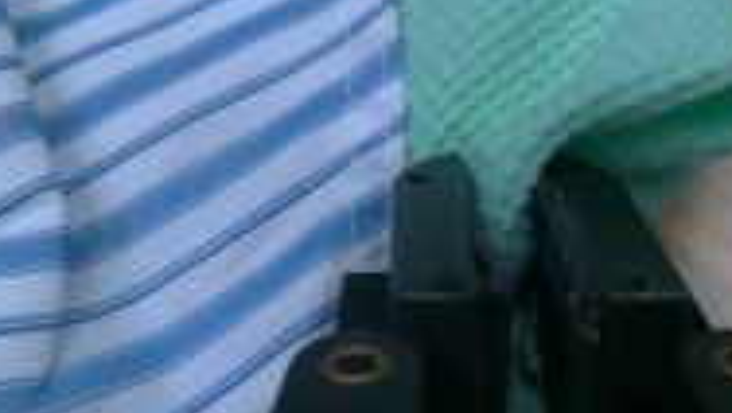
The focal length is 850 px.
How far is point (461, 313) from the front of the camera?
0.245ft

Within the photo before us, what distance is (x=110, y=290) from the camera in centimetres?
9.9

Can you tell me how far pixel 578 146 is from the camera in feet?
0.309

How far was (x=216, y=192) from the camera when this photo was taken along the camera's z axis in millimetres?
104

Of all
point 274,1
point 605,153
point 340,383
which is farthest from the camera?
point 274,1

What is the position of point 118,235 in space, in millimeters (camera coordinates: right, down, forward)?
(-29, 3, 102)

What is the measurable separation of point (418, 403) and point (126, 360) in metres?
0.044

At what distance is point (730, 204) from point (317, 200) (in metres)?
0.059

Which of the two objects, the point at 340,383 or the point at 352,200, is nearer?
the point at 340,383

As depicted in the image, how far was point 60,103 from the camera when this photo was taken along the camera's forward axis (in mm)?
112

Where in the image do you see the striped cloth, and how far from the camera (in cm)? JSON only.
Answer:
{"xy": [130, 33], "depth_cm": 11.9}

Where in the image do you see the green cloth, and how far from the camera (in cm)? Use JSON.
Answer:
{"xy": [578, 33], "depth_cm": 9.5}

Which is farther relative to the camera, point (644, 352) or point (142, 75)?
point (142, 75)

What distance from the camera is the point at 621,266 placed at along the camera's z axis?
76 mm

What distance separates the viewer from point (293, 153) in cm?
10.6

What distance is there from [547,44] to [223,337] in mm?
50

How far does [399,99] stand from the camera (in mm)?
106

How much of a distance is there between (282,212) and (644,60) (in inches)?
1.78

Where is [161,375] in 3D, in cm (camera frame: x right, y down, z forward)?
(-2.2, 1.9, 9.6)
